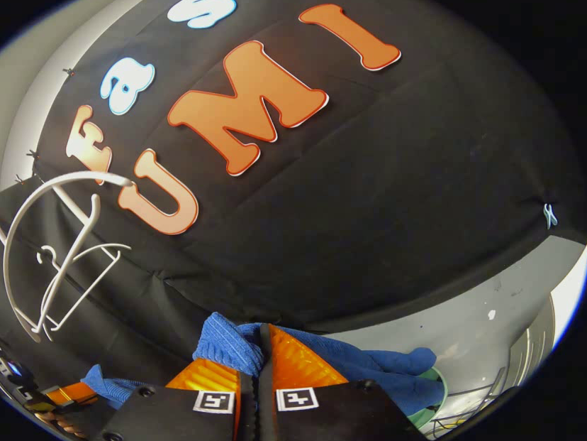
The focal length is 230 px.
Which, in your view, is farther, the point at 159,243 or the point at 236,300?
the point at 236,300

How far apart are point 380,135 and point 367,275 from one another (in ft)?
1.928

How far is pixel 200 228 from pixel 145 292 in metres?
0.437

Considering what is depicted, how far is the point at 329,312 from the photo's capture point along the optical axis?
1.027 m

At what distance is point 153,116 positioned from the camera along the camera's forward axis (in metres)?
0.529

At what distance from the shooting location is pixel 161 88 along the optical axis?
1.621 ft

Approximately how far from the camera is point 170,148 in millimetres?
577

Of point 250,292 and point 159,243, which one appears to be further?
point 250,292

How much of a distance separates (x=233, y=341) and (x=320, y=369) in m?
0.047

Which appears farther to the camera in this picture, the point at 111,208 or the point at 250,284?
the point at 250,284

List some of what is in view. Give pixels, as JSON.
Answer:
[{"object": "green hamper", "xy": [437, 395]}]

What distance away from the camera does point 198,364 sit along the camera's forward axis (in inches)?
3.26

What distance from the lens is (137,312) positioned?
711mm

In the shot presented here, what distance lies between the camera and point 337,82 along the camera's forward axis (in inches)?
19.40

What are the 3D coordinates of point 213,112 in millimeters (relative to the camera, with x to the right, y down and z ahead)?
(-204, -343, 537)

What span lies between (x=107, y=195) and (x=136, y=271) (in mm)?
386

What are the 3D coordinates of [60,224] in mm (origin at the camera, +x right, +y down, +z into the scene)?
(-1021, 2, 613)

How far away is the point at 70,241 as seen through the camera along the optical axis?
60.7cm
